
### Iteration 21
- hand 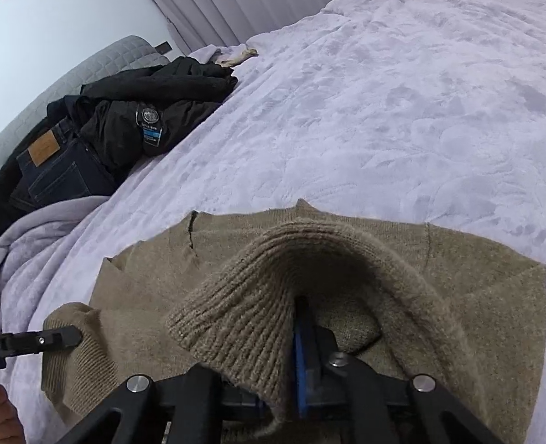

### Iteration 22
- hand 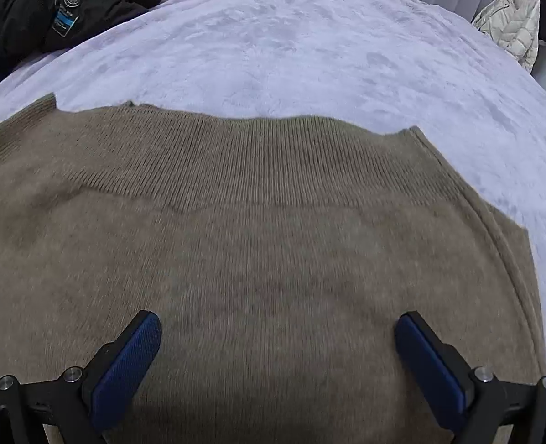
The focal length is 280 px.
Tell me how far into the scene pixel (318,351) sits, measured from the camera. 0.10 metres.
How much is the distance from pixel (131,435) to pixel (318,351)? 0.08 metres.
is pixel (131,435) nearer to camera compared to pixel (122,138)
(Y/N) Y.
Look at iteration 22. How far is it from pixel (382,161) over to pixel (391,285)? 0.09 metres.
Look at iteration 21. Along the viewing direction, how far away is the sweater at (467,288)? 0.12 metres.
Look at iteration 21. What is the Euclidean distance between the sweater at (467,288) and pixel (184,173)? 0.40 metres.
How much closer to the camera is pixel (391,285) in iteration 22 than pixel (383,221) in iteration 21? 0.06 metres.
